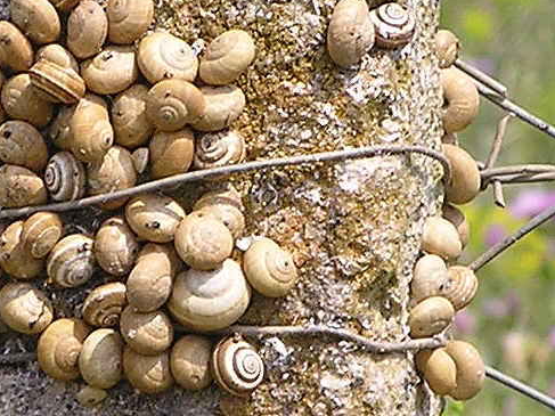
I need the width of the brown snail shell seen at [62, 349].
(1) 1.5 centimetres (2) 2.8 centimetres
1
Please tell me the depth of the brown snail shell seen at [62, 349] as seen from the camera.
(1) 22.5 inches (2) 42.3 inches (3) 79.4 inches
1
